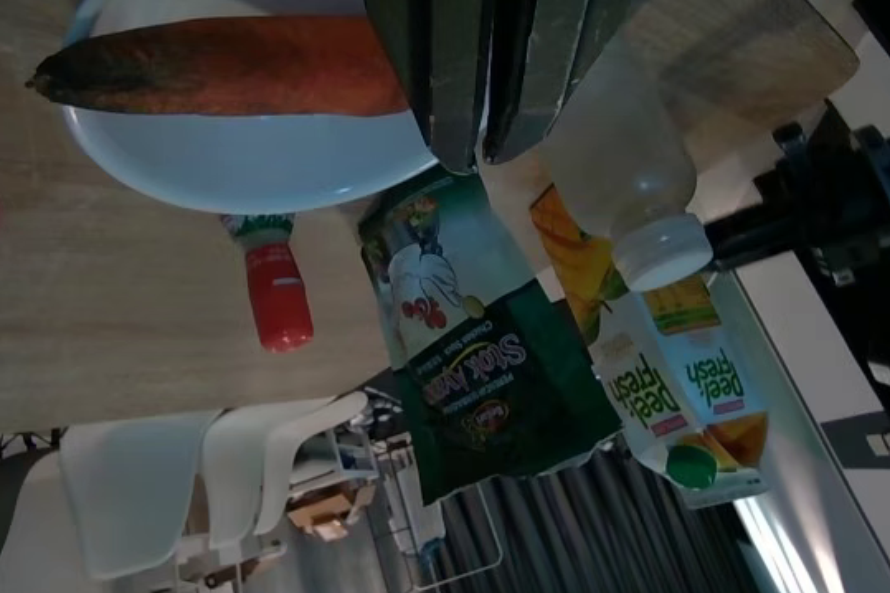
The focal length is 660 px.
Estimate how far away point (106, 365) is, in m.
0.537
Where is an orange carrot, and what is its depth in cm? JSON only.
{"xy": [220, 65], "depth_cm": 19.7}
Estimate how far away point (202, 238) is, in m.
0.400
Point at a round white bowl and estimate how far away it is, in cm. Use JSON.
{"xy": [203, 161], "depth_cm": 25.4}
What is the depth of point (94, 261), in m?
0.387
